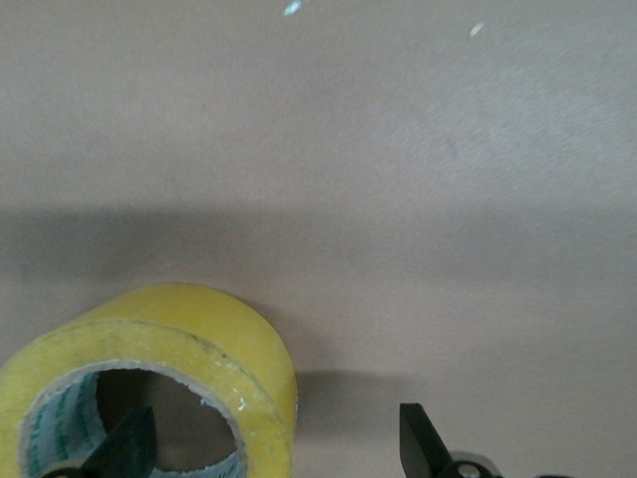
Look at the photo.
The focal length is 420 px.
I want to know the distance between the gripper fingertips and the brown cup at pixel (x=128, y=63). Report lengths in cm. not found
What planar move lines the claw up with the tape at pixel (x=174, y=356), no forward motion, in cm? 2.9 to the left / 3.5 up
